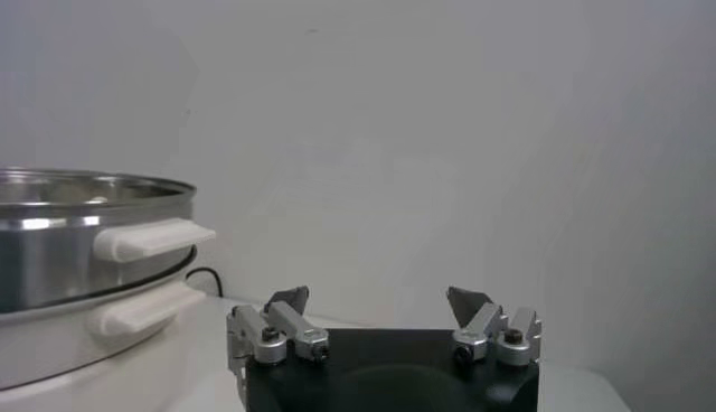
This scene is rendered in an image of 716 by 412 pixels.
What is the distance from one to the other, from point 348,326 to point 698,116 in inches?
22.26

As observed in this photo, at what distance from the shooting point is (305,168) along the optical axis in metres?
0.611

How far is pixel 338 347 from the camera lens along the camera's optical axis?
6.10 inches

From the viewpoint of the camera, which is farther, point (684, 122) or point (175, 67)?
point (175, 67)

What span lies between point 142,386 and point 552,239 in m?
0.525

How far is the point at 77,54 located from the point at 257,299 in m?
0.568

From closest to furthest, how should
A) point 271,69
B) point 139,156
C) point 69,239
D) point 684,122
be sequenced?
1. point 69,239
2. point 684,122
3. point 271,69
4. point 139,156

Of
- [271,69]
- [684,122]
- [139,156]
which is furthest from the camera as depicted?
[139,156]

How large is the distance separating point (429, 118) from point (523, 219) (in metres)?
0.203

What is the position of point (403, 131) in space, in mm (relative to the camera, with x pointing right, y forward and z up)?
(63, 560, 116)

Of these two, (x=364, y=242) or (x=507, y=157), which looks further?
(x=364, y=242)

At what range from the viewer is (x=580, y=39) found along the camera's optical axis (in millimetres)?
488

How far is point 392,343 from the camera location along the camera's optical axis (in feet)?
0.519

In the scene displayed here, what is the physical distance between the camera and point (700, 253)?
19.06 inches

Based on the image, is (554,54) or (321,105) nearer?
(554,54)

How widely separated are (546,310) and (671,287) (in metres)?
0.163

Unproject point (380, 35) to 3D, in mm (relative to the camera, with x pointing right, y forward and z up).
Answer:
(29, 559, 263)

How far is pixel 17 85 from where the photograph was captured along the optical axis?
71.5cm

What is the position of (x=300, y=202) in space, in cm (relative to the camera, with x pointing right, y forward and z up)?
(-10.4, 61.7, 0.9)

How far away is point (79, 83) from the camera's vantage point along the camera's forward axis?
68.6 centimetres

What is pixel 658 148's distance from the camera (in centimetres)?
48.0

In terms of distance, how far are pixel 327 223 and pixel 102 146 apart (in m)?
0.469

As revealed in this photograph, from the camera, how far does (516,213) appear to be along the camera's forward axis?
20.98 inches
